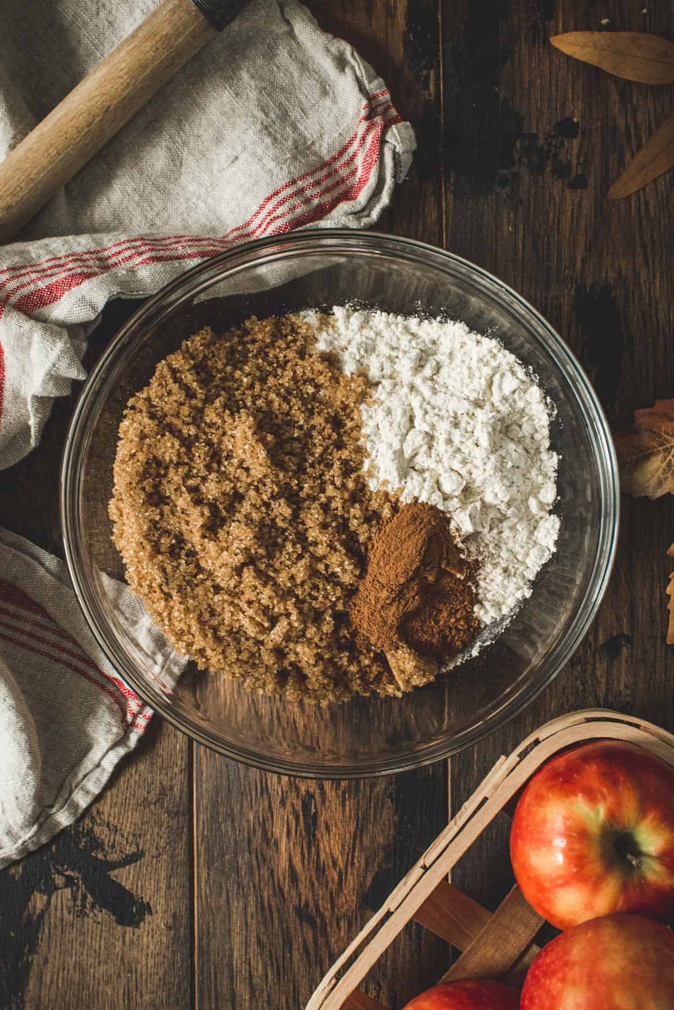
Q1. Compute the depth of the brown sugar seen at 253,510 in camera coordinates. Answer in cm.
A1. 47.8

Q2. What depth does the camera see the white flour at, in cm?
A2. 48.6

Q3. What is the distance between the white flour seen at 456,437 and the ground cinnamon seen at 415,595, measured point to point, in cm?
A3. 7.1

Q4. In three-dimensional space, how far apart are the bowl rim seen at 285,252 and the brown sugar seen at 253,510, in cm?
A4. 12.3

